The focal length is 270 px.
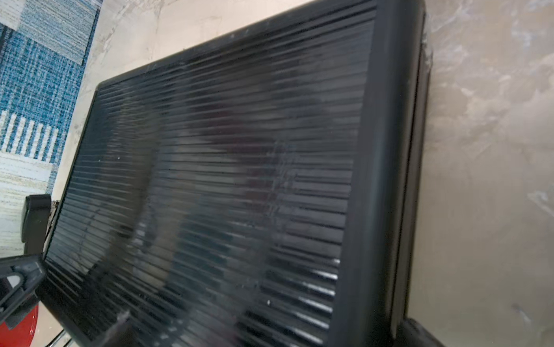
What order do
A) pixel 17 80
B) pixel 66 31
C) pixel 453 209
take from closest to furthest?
pixel 453 209 < pixel 17 80 < pixel 66 31

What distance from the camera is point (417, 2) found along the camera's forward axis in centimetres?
12.5

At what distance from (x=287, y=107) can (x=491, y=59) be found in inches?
4.27

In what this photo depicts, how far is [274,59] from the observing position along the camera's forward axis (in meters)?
0.159

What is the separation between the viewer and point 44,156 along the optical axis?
532mm

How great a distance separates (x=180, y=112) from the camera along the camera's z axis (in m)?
0.201

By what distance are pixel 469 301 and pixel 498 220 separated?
0.038 metres

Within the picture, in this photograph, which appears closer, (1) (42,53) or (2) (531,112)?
(2) (531,112)

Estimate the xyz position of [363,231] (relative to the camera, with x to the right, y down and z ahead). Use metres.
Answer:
(0.033, 0.021, 0.102)

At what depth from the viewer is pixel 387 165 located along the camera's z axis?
10.6 centimetres

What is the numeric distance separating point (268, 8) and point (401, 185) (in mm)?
211

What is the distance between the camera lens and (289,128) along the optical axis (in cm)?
13.8

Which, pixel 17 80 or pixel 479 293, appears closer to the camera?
pixel 479 293

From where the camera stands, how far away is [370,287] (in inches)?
3.75

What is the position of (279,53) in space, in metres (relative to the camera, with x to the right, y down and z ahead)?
(0.001, -0.065, 0.159)

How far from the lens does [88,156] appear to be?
10.85 inches

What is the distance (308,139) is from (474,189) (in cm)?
8.6

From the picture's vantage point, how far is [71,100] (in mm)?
567

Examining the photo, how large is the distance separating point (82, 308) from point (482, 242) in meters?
0.266

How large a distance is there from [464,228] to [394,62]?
0.083 metres

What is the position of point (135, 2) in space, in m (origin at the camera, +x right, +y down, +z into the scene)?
(-0.236, -0.263, 0.446)

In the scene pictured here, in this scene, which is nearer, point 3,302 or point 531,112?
point 531,112

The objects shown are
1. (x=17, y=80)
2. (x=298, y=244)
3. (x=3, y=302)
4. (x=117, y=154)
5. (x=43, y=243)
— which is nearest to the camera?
(x=298, y=244)
